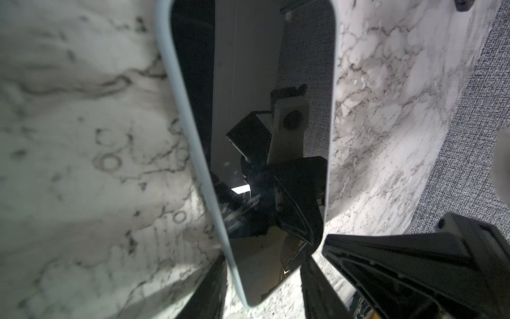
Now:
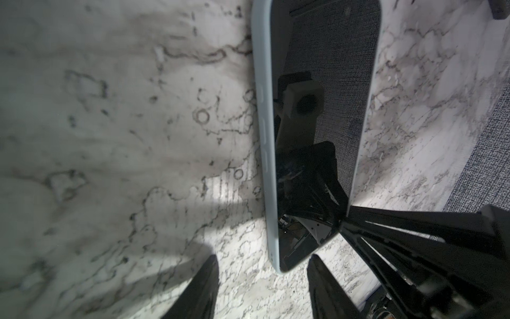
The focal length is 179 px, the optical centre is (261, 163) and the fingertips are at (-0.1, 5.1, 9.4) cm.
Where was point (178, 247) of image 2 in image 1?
[108, 316]
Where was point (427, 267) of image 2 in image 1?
[413, 287]
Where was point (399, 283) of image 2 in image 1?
[387, 303]
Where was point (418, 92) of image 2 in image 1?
[388, 92]
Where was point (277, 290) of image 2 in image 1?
[253, 318]
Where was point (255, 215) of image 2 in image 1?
[212, 255]
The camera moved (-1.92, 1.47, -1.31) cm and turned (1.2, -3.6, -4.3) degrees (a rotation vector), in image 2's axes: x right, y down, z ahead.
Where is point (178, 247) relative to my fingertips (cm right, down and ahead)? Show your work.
In image 1: (108, 316)
Lens distortion: small
With the camera's turn undone = (108, 316) rotated by (-1.2, 3.6, 4.3) degrees = (114, 303)
Shift in x = 114 - 178 = -64 px
Pixels from centre = 114 - 261 = -147 px
Depth = (focal length · move right - pixels from centre · move ahead) / shift = (179 · (-1.92) - (-147) · (-1.31)) / (-64) = (-343.68 - 192.57) / (-64) = -536.25 / (-64) = 8.4 cm
Right of the camera ≈ -3.9 cm
Down from the camera ≈ 3.7 cm
Offset = (right, down, depth) - fingertips = (-3.9, 3.7, 8.4) - (-0.1, 5.1, 9.4) = (-3.8, -1.4, -1.0) cm
Between the fingers? maybe
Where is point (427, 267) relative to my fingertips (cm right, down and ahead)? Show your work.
In image 1: (413, 287)
Lens distortion: small
With the camera's turn undone = (413, 287) rotated by (-1.2, 3.6, 4.3) degrees = (425, 312)
Shift in y = 312 - 267 = 45 px
Pixels from centre = 312 - 163 = 149 px
Depth = (focal length · move down - pixels from centre · move ahead) / shift = (179 · 1.47 - 149 · (-1.31)) / 45 = (263.13 - (-195.19)) / 45 = 458.32 / 45 = 10.2 cm
Right of the camera ≈ 9.5 cm
Down from the camera ≈ 5.6 cm
Offset = (right, down, depth) - fingertips = (9.5, 5.6, 10.2) - (-0.1, 5.1, 9.4) = (9.6, 0.5, 0.8) cm
Between the fingers? no
